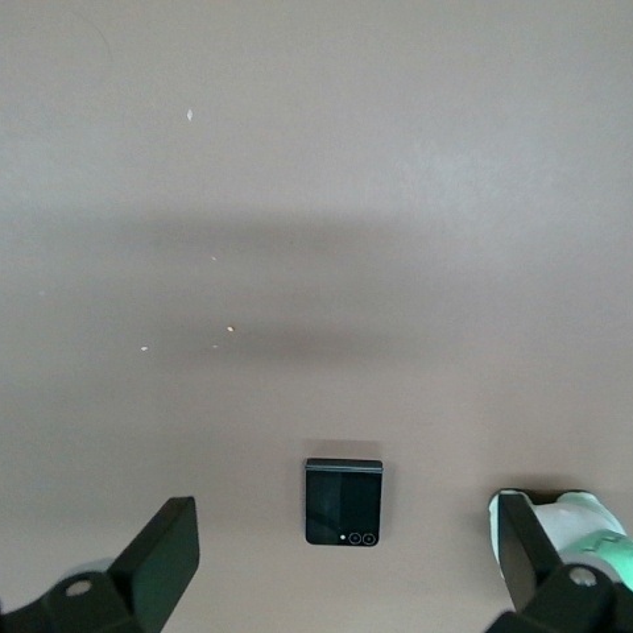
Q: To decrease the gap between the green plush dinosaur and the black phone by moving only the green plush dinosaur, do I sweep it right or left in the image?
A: Left.
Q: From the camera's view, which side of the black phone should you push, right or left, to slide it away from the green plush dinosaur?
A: Right.
